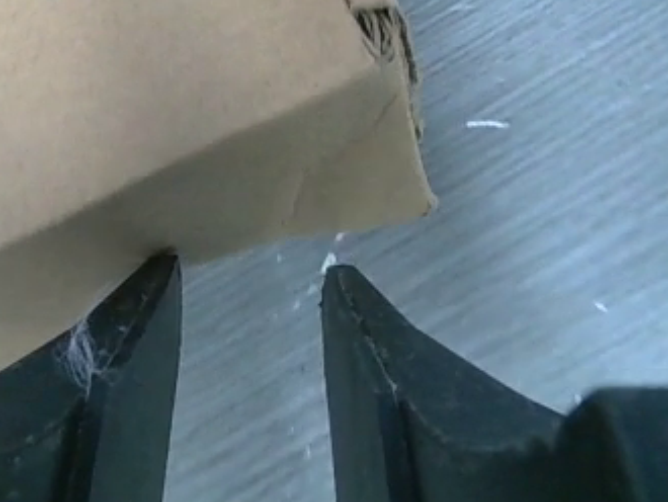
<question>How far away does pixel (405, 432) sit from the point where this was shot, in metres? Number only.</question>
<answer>0.078</answer>
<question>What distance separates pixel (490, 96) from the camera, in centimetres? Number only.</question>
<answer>19.7</answer>
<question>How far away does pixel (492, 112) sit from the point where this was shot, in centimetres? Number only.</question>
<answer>19.8</answer>
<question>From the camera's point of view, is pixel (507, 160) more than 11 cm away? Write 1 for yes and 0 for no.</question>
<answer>1</answer>
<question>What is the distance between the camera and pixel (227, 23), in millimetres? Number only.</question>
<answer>119</answer>
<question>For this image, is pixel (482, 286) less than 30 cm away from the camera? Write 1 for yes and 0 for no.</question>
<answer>1</answer>
